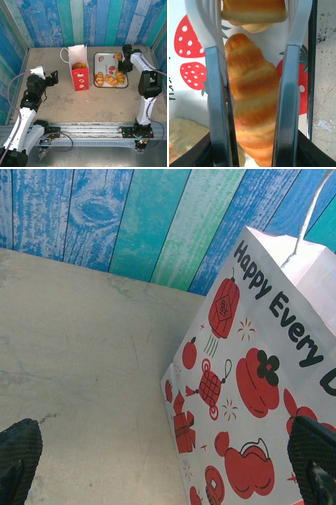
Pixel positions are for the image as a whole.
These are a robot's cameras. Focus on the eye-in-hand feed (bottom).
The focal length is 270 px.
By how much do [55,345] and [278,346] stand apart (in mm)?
322

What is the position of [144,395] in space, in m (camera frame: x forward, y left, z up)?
(0.404, 0.035, -0.087)

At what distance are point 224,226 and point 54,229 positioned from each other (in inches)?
13.13

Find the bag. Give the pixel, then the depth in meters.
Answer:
(266, 379), 0.218 meters

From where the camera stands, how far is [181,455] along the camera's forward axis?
34.3 centimetres

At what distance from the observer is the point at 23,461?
0.275ft

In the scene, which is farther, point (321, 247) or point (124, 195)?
point (124, 195)

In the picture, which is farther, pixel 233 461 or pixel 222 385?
pixel 222 385

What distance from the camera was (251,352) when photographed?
23.6 cm

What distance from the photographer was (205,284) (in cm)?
64.8

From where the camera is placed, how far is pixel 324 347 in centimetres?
17.0

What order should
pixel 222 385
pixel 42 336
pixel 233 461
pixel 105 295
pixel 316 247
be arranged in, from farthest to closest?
pixel 105 295
pixel 42 336
pixel 316 247
pixel 222 385
pixel 233 461

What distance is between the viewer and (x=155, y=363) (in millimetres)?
455

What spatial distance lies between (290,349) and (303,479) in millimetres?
125

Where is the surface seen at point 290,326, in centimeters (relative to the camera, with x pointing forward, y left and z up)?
(19.7, -8.8, 0.7)

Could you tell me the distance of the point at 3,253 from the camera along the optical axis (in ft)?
1.65

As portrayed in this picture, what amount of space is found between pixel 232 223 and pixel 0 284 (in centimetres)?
44.6

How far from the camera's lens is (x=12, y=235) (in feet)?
1.69
